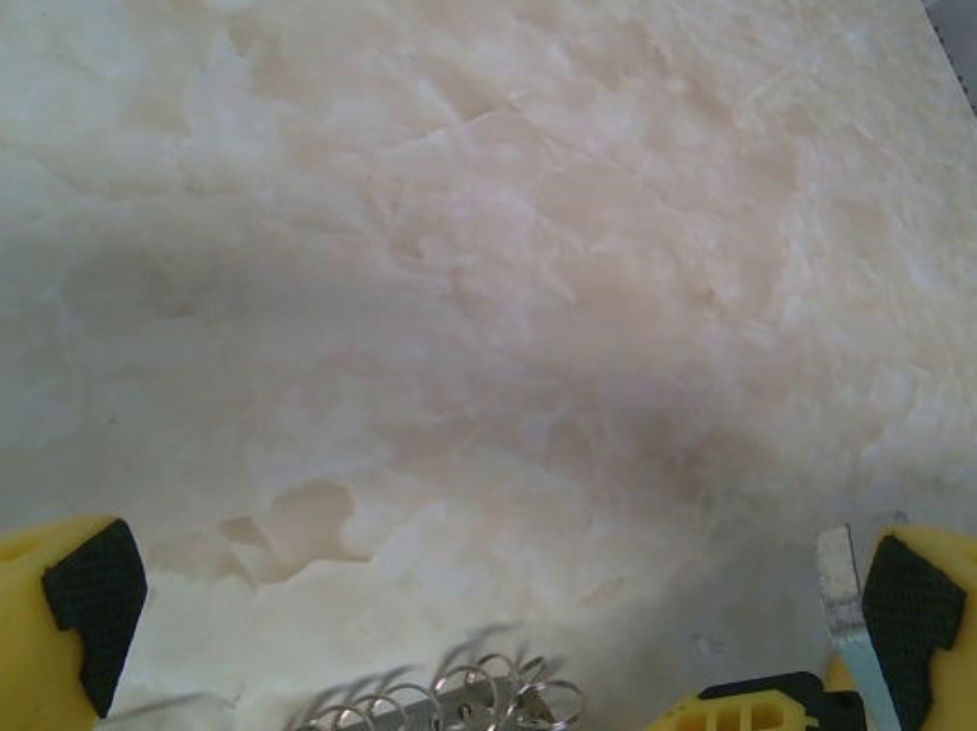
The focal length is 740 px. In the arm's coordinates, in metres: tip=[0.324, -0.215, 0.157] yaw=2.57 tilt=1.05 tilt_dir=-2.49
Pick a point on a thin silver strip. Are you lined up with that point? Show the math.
Thin silver strip: at (836, 601)
Going straight down, the gripper lands at: (238, 623)
Error right in the picture ≈ 0.105 m
Error up in the picture ≈ 0.003 m
Picture right, in the arm's axes = (cos(yaw), sin(yaw)) = (cos(2.57), sin(2.57)) = (-0.841, 0.541)
Picture up, in the arm's axes = (-sin(yaw), cos(yaw)) = (-0.541, -0.841)
Move = error right × picture right + error up × picture up = 0.105 × (-0.841, 0.541) + 0.003 × (-0.541, -0.841) = (-0.090, 0.054) m
Goal = tip + move = (0.324, -0.215) + (-0.090, 0.054) = (0.234, -0.161) m
Distance to move = √((-0.090)² + 0.054²) = 0.105 m
Lined up (within 0.02 m)? 0.105 ≥ 0.02, so no
